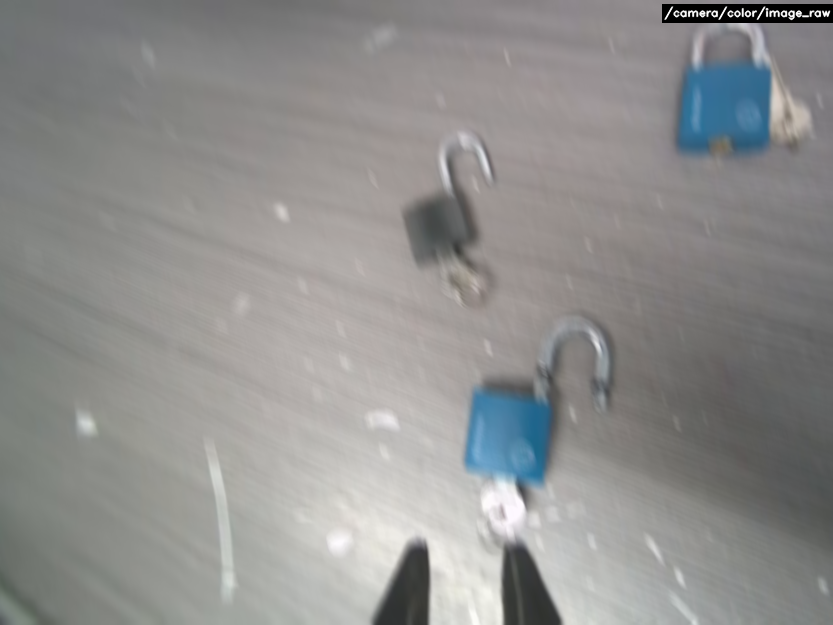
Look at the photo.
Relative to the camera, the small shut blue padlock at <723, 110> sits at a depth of 19.7 cm.
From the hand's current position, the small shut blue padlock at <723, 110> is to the right.
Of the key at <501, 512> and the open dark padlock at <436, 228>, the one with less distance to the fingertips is the key.
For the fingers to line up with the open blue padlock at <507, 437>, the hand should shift 2.0 cm to the right.
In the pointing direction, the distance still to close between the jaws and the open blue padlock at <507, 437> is 9.2 cm.
